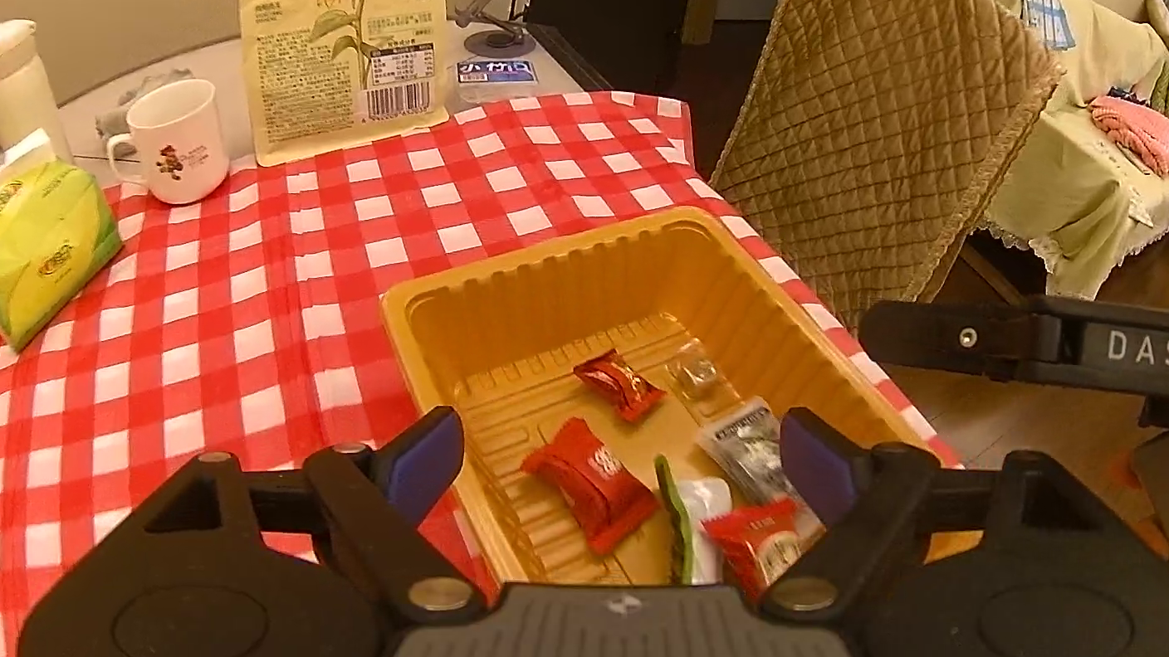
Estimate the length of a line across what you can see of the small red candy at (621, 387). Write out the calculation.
True span ≈ 4.7 cm
Opposite edges: (589, 360), (650, 412)
Span in pixels = √((650 − 589)² + (412 − 360)²) = 80 px
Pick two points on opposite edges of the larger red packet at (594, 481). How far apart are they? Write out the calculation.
True span ≈ 3.6 cm
Opposite edges: (567, 506), (619, 461)
Span in pixels = √((619 − 567)² + (506 − 461)²) = 69 px
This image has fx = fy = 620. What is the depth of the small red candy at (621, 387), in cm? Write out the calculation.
Depth = focal length × true span ÷ span in pixels = 620 × 4.7 ÷ 80 = 36.4 cm
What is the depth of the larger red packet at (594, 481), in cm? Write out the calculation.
Depth = focal length × true span ÷ span in pixels = 620 × 3.6 ÷ 69 = 32.3 cm
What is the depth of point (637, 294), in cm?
40.5
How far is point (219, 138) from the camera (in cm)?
43.7
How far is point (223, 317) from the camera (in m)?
0.360
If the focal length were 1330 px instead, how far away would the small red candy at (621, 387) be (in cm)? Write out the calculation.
Depth = focal length × true span ÷ span in pixels = 1330 × 4.7 ÷ 80 = 78.1 cm
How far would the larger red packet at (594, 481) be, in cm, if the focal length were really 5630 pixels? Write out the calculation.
Depth = focal length × true span ÷ span in pixels = 5630 × 3.6 ÷ 69 = 293.7 cm
